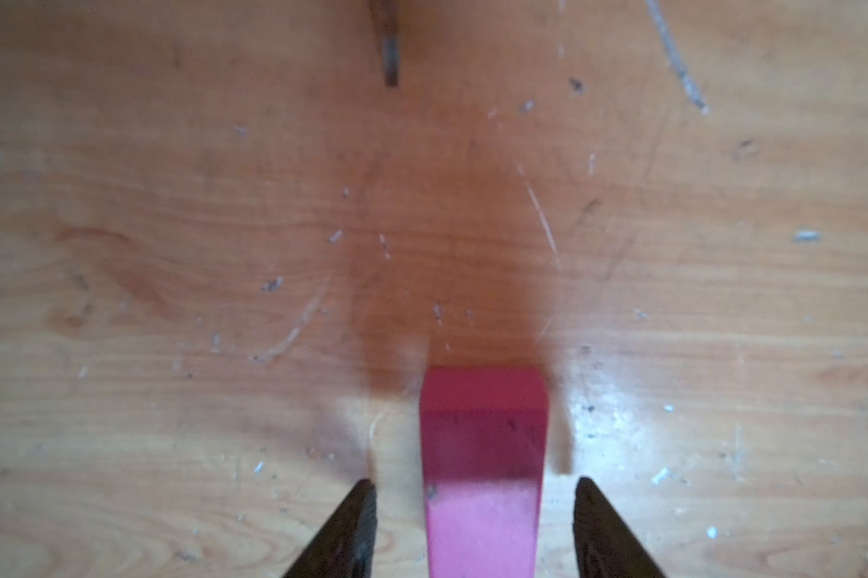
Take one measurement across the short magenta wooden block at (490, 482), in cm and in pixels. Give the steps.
Physical size ≈ 2.8 cm
Opposite edges: (423, 482), (542, 482)
Apparent size = 542 - 423 = 119 px
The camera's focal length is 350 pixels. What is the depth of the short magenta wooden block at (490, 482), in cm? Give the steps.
Distance from the camera = focal length * physical size / apparent size = 350 * 2.8 / 119 = 8.2 cm
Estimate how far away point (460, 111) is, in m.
0.068
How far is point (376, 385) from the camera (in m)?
0.089
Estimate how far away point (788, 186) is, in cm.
7.5
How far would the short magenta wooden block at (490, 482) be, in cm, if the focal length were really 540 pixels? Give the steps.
Distance from the camera = focal length * physical size / apparent size = 540 * 2.8 / 119 = 12.7 cm
